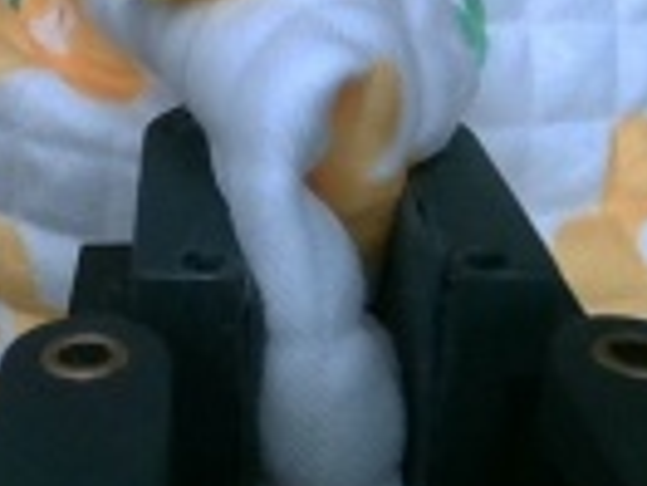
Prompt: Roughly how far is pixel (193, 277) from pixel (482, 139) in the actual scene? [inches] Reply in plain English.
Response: The Euclidean distance from pixel (193, 277) to pixel (482, 139) measures 2.3 in.

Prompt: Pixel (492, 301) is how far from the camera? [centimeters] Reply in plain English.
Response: The depth of pixel (492, 301) is 8.1 cm.

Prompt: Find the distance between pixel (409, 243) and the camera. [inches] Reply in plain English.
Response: From the viewpoint of this photo, pixel (409, 243) is 3.5 in away.

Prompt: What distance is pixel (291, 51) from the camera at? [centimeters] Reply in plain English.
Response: The distance between the lens and pixel (291, 51) is 8.6 cm.

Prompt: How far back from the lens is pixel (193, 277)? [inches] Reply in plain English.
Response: In camera coordinates, pixel (193, 277) has a depth of 3.1 in.

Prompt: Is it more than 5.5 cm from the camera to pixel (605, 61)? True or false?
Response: true

